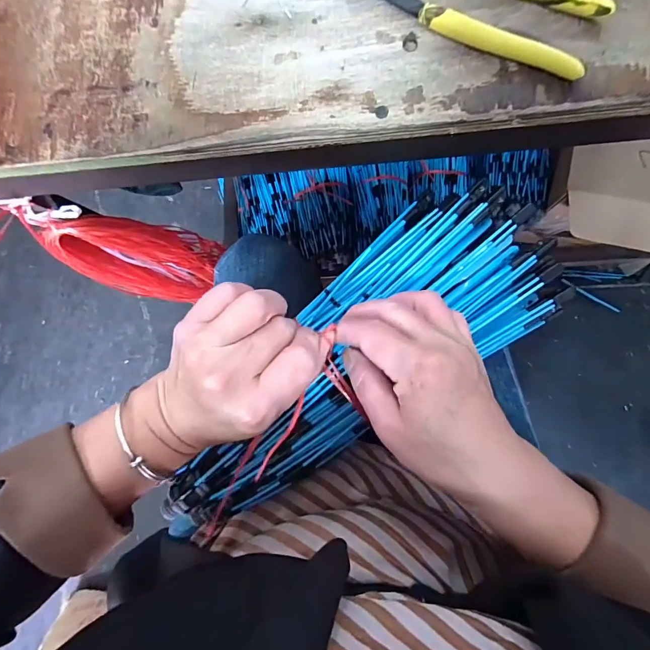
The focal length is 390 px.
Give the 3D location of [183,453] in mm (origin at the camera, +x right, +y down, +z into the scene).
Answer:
(-83, 75, 235)

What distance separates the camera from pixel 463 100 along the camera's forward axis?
0.240m

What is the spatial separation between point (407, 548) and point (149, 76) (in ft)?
1.192

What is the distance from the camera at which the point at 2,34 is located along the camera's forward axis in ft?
0.965

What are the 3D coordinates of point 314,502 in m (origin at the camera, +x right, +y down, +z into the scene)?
(-0.008, 0.136, 0.311)

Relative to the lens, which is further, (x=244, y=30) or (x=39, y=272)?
(x=39, y=272)

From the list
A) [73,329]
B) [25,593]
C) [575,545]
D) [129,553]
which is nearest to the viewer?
[575,545]

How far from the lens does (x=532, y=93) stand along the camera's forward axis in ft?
0.766

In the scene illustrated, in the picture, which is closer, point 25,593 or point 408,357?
point 408,357

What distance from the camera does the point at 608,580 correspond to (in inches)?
7.34

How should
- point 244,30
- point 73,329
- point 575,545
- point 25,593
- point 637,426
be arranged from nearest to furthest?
point 575,545 < point 25,593 < point 244,30 < point 637,426 < point 73,329

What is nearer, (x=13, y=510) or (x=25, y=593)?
(x=13, y=510)

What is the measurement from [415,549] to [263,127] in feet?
0.946

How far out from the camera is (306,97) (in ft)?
0.841

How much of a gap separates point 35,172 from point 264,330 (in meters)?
0.239

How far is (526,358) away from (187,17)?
0.949 metres

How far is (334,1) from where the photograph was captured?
10.17 inches

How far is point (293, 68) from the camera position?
25.9 centimetres

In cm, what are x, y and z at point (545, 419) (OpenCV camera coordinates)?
(53.8, 22.8, 96.0)

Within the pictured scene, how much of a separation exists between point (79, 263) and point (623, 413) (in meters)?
1.136

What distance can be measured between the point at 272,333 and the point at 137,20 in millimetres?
265

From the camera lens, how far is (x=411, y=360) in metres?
0.201

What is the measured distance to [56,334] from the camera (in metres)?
1.176
